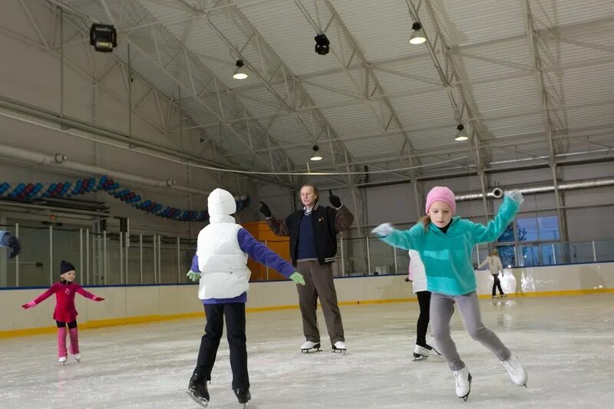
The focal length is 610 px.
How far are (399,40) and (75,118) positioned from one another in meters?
9.77

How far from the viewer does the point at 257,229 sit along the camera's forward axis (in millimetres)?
25219

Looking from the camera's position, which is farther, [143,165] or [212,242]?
[143,165]

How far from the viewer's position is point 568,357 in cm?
509

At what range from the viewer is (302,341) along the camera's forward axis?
7.70 meters

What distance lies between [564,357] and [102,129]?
51.3 feet

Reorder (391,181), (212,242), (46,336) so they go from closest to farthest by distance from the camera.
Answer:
(212,242)
(46,336)
(391,181)

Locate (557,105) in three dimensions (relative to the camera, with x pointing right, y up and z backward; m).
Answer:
(8.82, 3.48, -21.41)

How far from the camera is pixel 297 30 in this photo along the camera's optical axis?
1823 centimetres

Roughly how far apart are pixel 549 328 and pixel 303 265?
3.68m

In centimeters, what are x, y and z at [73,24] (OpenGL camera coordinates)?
(-727, 559, -1892)

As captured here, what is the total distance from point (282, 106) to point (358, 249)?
5.82m

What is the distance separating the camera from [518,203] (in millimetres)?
3426

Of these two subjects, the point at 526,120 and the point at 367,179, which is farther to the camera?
the point at 367,179

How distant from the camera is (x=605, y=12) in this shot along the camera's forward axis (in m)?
16.7

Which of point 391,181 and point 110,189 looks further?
point 391,181

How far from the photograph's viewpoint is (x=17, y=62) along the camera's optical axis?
1686cm

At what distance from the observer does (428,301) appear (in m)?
5.48

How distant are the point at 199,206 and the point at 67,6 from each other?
33.4ft

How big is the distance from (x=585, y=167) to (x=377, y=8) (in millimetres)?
12925

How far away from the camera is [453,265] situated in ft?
11.6

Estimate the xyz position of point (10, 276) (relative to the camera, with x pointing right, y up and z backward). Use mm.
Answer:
(-6426, -1563, -13180)

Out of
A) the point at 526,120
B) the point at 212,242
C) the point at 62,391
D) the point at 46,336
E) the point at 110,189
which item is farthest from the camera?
the point at 526,120
